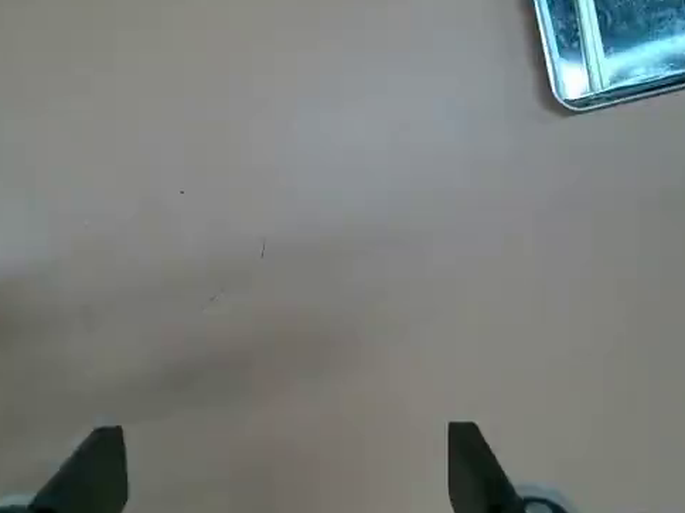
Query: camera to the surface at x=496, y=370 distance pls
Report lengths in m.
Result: 0.555
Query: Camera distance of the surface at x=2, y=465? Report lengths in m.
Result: 0.560
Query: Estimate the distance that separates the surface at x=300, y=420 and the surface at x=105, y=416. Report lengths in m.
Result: 0.200
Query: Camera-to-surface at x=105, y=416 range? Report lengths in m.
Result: 0.555
